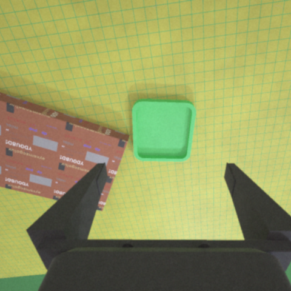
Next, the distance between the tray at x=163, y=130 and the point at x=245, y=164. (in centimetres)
Approximately 15.3 cm.
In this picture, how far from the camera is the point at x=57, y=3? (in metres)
Approximately 0.230 m.
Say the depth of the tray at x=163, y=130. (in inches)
Approximately 11.8 in.
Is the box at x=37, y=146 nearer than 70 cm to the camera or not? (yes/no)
Yes.
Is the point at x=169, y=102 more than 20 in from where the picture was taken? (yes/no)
No.
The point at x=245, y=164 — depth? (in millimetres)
Approximately 329 mm.
